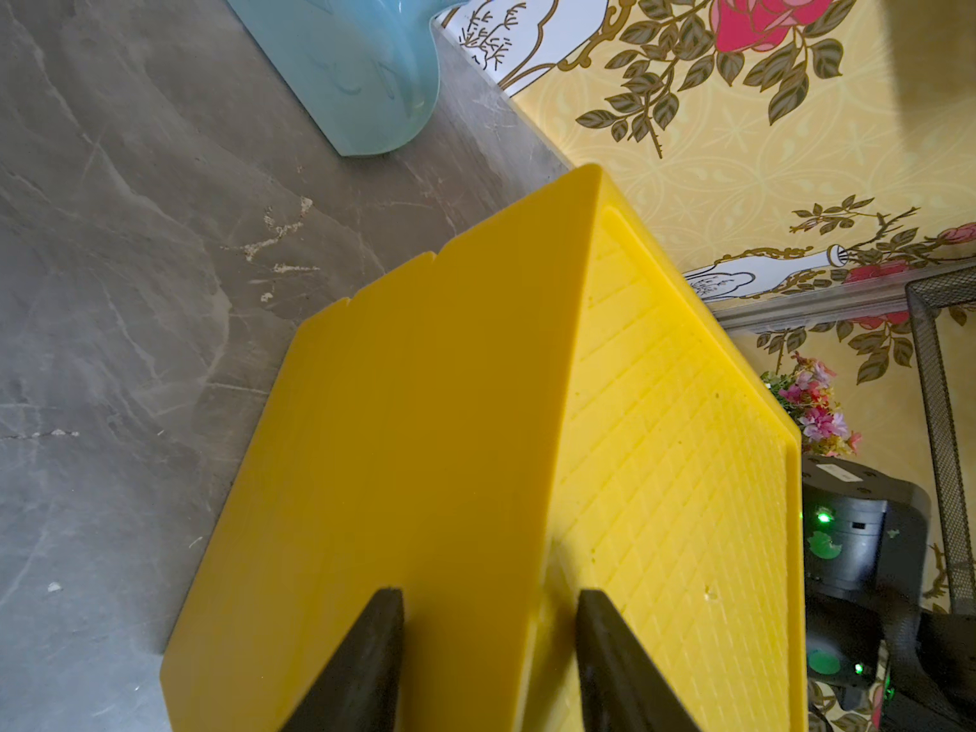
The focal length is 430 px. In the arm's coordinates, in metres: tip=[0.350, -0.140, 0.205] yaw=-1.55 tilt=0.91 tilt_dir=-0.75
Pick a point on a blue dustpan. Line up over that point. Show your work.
Blue dustpan: at (352, 52)
Where the gripper would land: (481, 616)
Offset right in the picture ≈ 0.051 m, ignoring height (the point only appears left of the landing spot because of the viewpoint)
Offset up in the picture ≈ 0.299 m
Picture right, in the arm's axes = (cos(yaw), sin(yaw)) = (cos(-1.55), sin(-1.55)) = (0.021, -1.000)
Picture up, in the arm's axes = (-sin(yaw), cos(yaw)) = (1.000, 0.021)
Move = offset right · picture right + offset up · picture up = 0.051 · (0.021, -1.000) + 0.299 · (1.000, 0.021) = (0.300, -0.045) m
Goal = tip + move = (0.350, -0.140) + (0.300, -0.045) = (0.650, -0.185) m
Length of the move = √(0.300² + (-0.045)²) = 0.303 m
Lined up before the move (within 0.02 m)? 0.303 ≥ 0.02, so no
